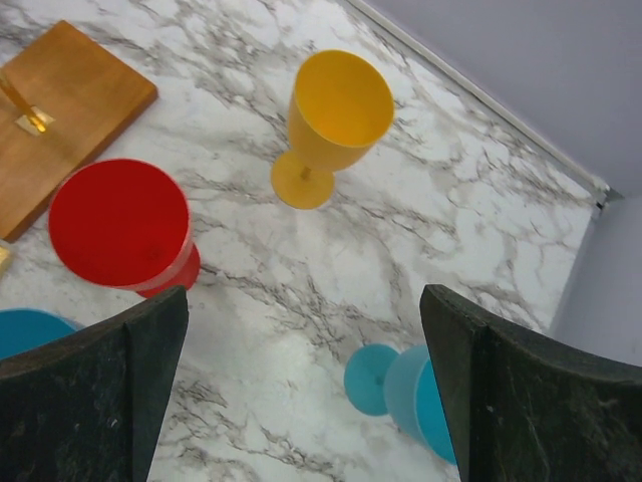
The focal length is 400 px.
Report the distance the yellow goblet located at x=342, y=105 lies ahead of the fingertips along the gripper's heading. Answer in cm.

approx. 24 centimeters

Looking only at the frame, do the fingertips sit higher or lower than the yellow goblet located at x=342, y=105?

lower

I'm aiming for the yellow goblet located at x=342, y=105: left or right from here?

right

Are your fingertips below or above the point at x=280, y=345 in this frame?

above

